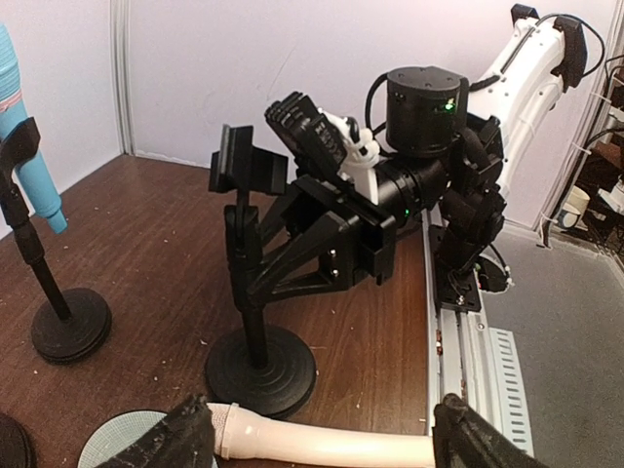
<question>Roughly how far is the spot at pixel (275,322) from the spot at pixel (601,325) in the actual scene in cm? Reply in plain English.</question>
<answer>Looks like 54.1 cm.</answer>
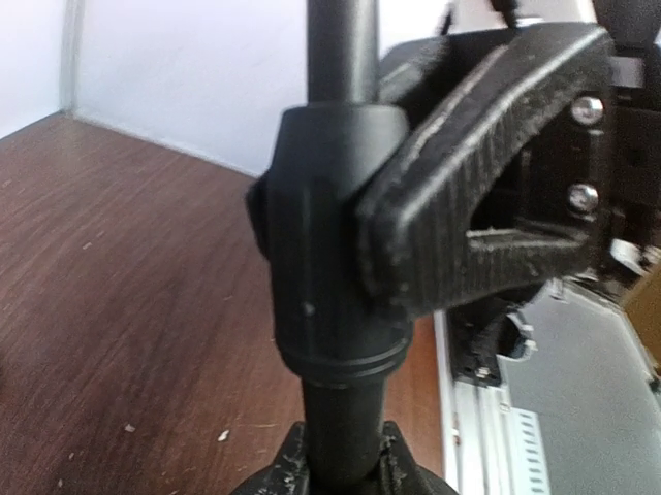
<question>Roughly how far is the spot at pixel (163,421) from the spot at pixel (335,242) in the actual scene in cm? Reply in plain English.</question>
<answer>Looks like 23.5 cm.</answer>
